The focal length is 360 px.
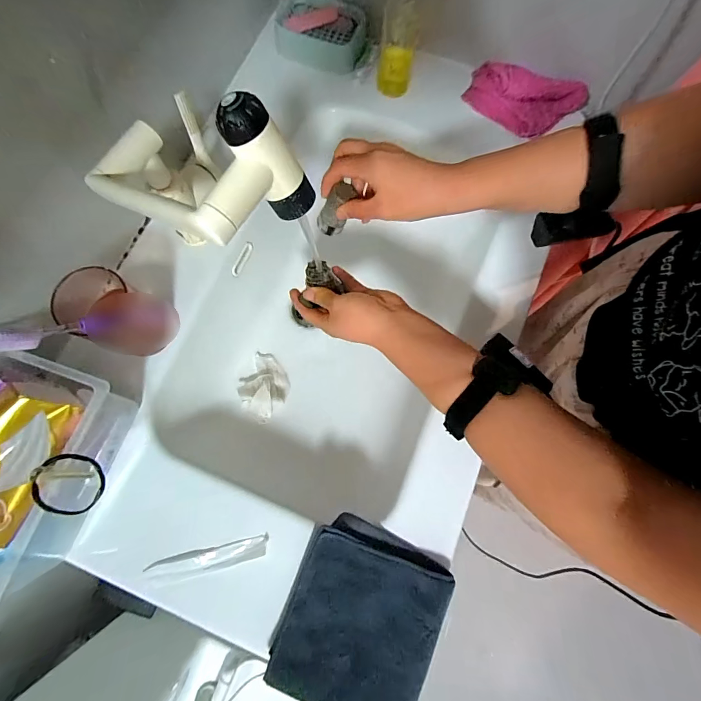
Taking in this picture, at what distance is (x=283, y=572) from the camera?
1.255 ft

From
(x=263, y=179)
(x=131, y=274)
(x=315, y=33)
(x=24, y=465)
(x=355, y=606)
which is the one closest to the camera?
(x=263, y=179)

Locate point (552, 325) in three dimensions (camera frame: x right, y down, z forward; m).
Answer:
(0.249, -0.031, 0.446)

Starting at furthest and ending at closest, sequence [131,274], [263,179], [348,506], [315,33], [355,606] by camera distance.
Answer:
[315,33] > [131,274] > [348,506] > [355,606] > [263,179]

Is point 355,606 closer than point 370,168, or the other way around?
point 370,168

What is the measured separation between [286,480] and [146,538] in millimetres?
160

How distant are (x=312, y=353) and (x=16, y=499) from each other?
14.69 inches

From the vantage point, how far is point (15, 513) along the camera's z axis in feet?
0.962

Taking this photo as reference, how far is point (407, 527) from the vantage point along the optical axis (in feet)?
1.342

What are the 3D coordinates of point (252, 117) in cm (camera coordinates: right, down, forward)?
(-6.0, -14.3, 22.3)

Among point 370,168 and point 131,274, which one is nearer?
point 370,168

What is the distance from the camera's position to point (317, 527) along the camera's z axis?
398mm

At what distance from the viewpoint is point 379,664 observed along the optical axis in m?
0.351

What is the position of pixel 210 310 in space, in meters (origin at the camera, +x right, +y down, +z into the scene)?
(-0.202, -0.058, 0.522)

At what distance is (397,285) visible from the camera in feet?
1.967

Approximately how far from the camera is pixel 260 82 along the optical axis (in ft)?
1.831

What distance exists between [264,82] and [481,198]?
1.448 ft

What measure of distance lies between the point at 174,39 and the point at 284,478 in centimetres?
64.7

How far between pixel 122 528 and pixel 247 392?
0.213 metres

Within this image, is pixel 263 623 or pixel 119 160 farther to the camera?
pixel 263 623

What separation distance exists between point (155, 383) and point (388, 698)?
0.421 meters

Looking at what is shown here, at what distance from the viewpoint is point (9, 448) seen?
11.75 inches

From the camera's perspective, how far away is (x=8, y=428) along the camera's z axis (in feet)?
0.969
